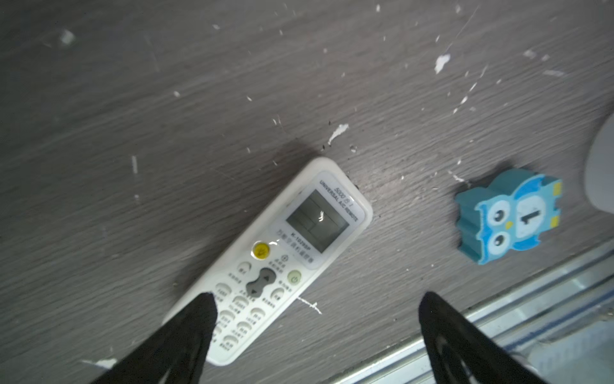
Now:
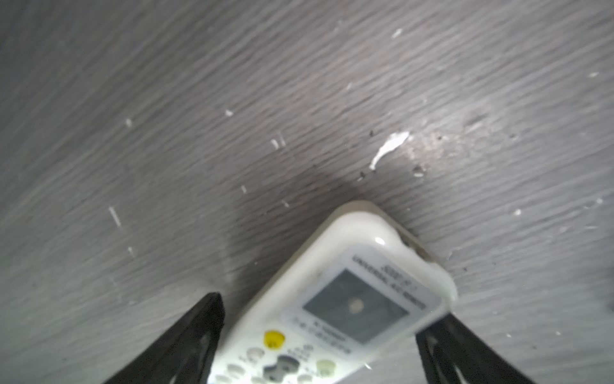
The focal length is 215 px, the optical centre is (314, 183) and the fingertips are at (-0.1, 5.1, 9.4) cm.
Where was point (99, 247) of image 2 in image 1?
[104, 194]
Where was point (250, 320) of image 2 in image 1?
[246, 235]
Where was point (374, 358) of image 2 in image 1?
[328, 265]
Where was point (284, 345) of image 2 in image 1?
[268, 256]
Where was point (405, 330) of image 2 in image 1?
[347, 238]
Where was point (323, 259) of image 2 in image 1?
[303, 182]
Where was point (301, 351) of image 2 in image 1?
[279, 262]
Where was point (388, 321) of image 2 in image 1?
[337, 232]
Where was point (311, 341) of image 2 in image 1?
[287, 251]
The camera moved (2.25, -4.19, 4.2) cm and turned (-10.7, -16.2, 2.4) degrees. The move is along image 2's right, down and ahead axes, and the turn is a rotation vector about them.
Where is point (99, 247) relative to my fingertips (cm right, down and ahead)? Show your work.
Match in image 1: (104, 194)
Lens distortion: small
Corrected for the turn = (104, 194) rotated by (10.7, 16.2, -2.4) degrees = (198, 161)
Parallax in x = 198 - 99 = 99 px
Pixels from centre = 198 - 314 = -116 px
Depth = (focal length * move right - pixels from centre * move ahead) / parallax = (215 * 2.25 - (-116) * 4.2) / 99 = (483.75 - (-487.2)) / 99 = 970.95 / 99 = 9.8 cm
Right of the camera ~ -9.9 cm
Down from the camera ~ 2.7 cm
Offset = (right, down, depth) - fingertips = (-9.9, 2.7, 9.8) - (-0.1, 5.1, 9.4) = (-9.8, -2.4, 0.4) cm
Is that point where the fingertips would close? no
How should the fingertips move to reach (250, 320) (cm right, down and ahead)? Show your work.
Match in image 1: (246, 235)
Lens distortion: small
Corrected for the turn = (246, 235) rotated by (10.7, 16.2, -2.4) degrees = (311, 194)
Parallax in y = 194 - 320 = -126 px
Pixels from centre = 194 - 183 = 11 px
Depth = (focal length * move down - pixels from centre * move ahead) / parallax = (215 * (-4.19) - 11 * 4.2) / (-126) = (-900.85 - 46.2) / (-126) = -947.05 / (-126) = 7.5 cm
Right of the camera ~ -2.2 cm
Down from the camera ~ 4.5 cm
Offset = (right, down, depth) - fingertips = (-2.2, 4.5, 7.5) - (-0.1, 5.1, 9.4) = (-2.1, -0.6, -1.9) cm
Is that point where the fingertips would close? maybe
